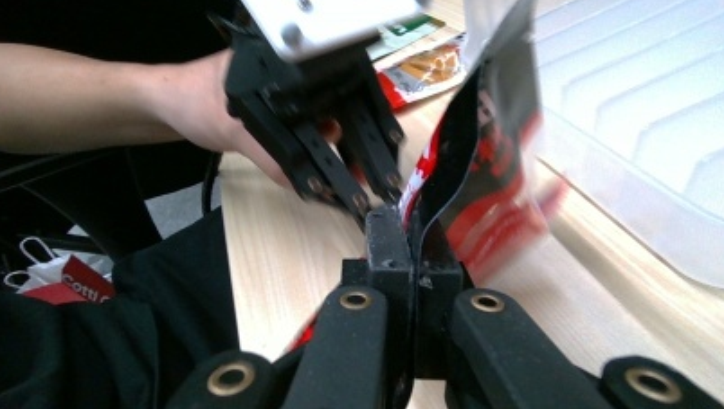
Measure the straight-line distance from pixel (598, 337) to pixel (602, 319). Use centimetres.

0.9

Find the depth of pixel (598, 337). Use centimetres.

17.2

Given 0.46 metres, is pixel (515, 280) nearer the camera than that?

yes

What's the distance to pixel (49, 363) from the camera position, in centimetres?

23.4

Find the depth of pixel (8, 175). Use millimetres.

377

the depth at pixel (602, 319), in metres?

0.177

